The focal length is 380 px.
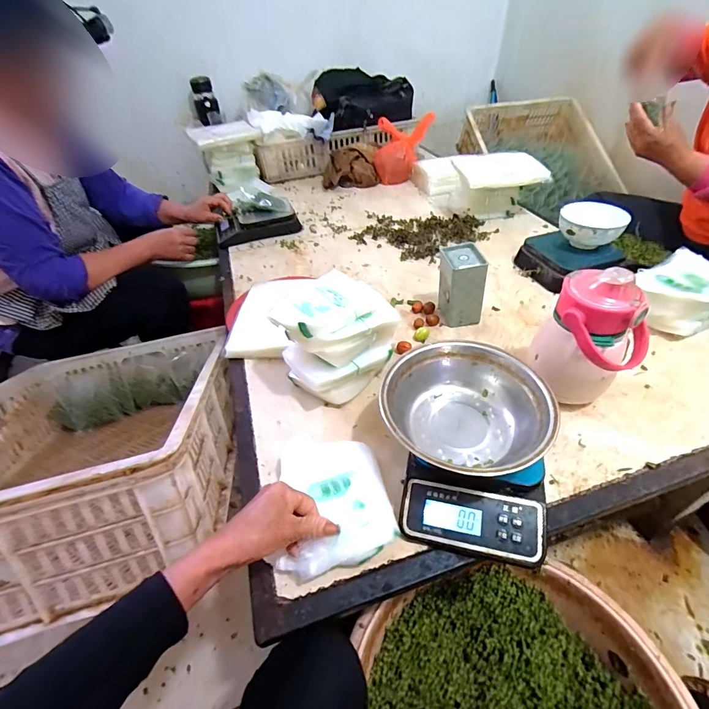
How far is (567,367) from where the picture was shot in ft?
1.614

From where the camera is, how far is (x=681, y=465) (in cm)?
46.7

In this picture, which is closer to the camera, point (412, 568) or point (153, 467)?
point (153, 467)

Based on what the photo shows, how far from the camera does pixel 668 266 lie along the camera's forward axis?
0.665 m

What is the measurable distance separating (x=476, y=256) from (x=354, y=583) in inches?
20.01

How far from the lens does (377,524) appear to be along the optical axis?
407 mm

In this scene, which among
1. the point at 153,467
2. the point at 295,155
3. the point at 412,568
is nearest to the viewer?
the point at 153,467

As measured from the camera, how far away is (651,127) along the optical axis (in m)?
0.781

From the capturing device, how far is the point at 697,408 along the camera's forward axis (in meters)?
0.525

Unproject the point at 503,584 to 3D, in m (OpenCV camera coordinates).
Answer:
(0.207, 0.320, 0.524)

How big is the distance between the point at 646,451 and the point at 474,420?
22.5 centimetres

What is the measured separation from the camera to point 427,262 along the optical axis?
33.49 inches

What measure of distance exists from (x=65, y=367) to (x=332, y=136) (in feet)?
3.373

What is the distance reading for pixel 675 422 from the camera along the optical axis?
50.9cm

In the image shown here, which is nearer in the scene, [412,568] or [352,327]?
[412,568]

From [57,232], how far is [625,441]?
1154mm

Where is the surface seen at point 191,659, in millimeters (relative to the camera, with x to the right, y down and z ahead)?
(-309, 579, 716)

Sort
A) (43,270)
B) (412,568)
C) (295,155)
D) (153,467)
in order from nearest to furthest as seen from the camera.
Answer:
(153,467), (412,568), (43,270), (295,155)

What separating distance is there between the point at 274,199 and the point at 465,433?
2.700 ft

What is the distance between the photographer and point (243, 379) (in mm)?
619

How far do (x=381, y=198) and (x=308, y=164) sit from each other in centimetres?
33.7

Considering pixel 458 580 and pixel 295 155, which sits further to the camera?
pixel 295 155

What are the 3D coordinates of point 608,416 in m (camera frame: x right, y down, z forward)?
(0.354, 0.086, 0.524)
